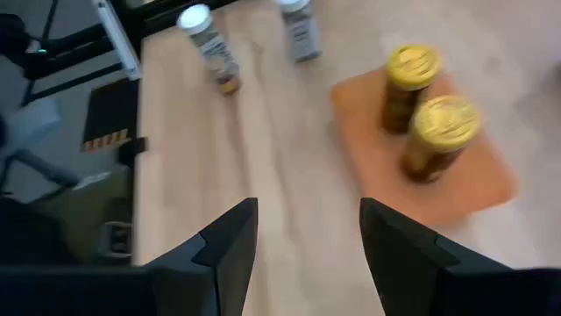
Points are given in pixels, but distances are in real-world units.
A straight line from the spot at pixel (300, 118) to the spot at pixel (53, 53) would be 59.4 centimeters long.
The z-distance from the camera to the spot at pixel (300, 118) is 41.1 centimeters.
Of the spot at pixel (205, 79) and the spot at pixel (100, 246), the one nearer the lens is the spot at pixel (100, 246).
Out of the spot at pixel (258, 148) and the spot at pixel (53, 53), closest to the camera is the spot at pixel (258, 148).
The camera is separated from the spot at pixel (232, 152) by 41.9 centimeters.
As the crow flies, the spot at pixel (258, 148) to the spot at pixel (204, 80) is 17.7 centimeters.
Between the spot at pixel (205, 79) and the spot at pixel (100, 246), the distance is 29.8 centimeters.
